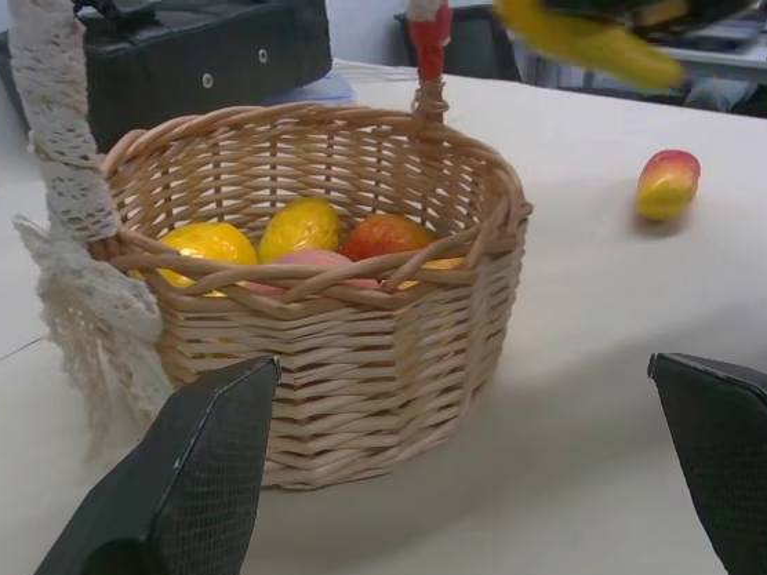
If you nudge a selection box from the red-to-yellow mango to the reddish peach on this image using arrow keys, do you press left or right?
left

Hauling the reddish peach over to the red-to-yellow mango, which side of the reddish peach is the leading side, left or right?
right

